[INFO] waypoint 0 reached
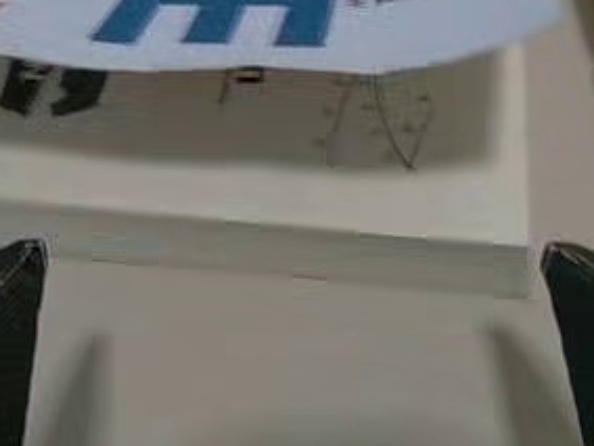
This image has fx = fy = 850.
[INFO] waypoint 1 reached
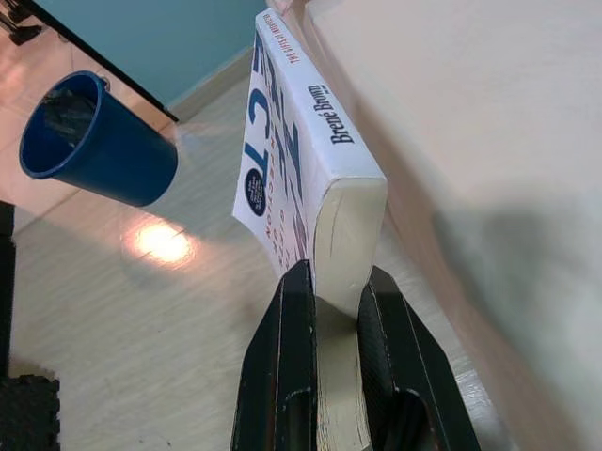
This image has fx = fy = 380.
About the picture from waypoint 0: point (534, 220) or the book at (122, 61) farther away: Point (534, 220)
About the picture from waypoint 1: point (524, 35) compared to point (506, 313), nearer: Point (506, 313)
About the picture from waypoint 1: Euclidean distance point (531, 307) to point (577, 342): 0.03 m
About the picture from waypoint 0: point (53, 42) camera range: 0.14 m
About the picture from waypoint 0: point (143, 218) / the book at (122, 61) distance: 0.03 m
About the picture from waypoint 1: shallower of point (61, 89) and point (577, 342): Point (577, 342)
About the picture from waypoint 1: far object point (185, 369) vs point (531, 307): Point (185, 369)
